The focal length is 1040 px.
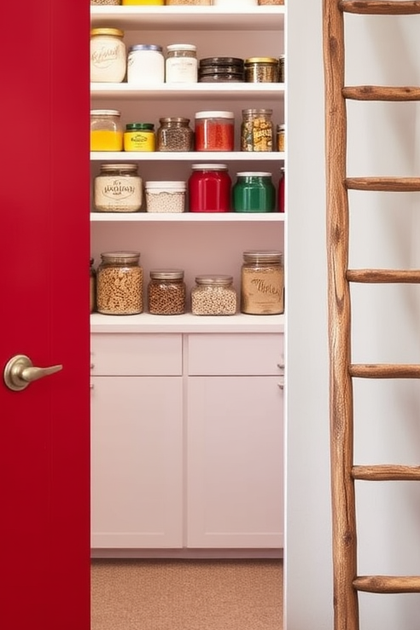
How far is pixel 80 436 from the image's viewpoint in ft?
8.66

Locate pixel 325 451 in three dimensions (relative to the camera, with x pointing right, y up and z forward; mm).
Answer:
(294, -345, 2706)

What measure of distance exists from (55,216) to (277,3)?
5.07ft

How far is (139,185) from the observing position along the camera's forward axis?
12.5 feet

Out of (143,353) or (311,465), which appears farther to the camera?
(143,353)

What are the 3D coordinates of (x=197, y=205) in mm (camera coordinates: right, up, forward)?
(-46, 409, 3839)

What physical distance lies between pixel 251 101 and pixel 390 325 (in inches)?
63.5

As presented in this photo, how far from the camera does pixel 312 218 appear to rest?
2648 mm

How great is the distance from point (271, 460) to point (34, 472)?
4.86 ft

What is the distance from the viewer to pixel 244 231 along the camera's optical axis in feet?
13.5

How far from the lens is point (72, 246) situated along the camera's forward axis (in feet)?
8.40

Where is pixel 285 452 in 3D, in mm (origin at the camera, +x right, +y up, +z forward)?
(190, -344, 2677)

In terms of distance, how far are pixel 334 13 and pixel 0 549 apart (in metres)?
1.50

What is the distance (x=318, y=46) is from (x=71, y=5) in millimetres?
628

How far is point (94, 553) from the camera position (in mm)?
3959

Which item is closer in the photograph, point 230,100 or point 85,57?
point 85,57

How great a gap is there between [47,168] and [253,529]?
1.90 metres

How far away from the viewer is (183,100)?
401 centimetres

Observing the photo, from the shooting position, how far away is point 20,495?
2504 millimetres

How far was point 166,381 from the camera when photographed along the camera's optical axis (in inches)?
149

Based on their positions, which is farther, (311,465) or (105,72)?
(105,72)
